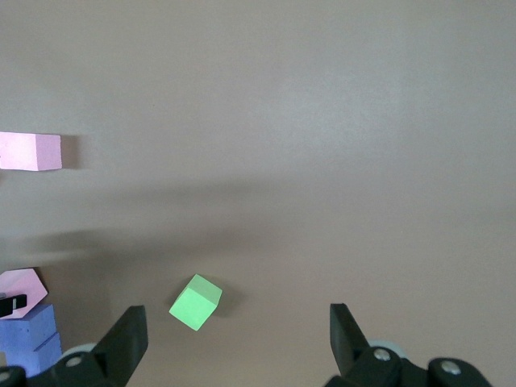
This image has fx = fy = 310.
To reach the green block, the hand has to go left.
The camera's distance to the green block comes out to 519 millimetres.
